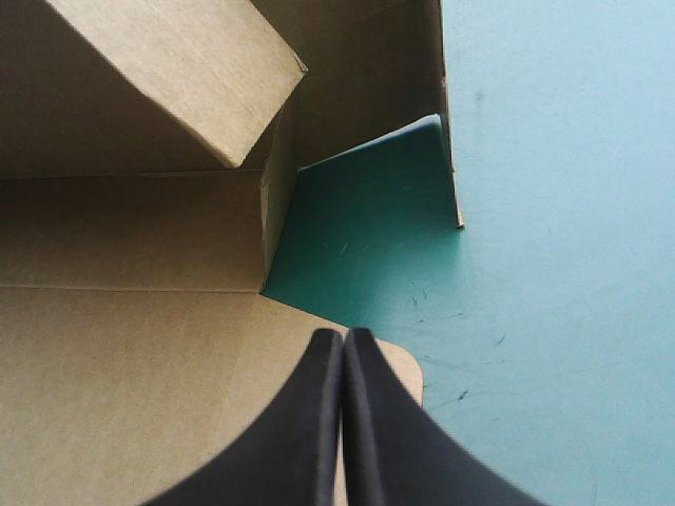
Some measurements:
The distance between the camera and the box @ (128, 381) comes out to 286 mm.
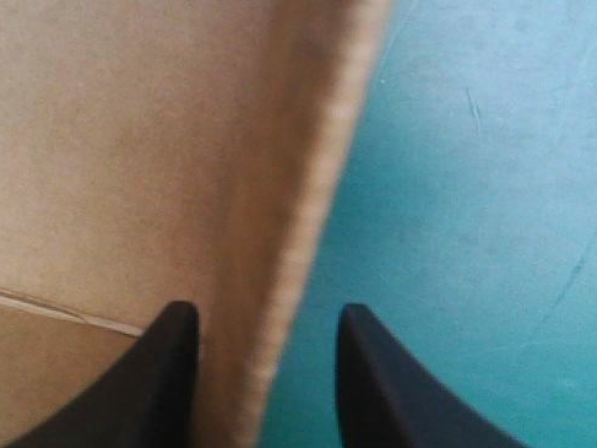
The distance between the camera and pixel (216, 112) comes out to 158 mm.
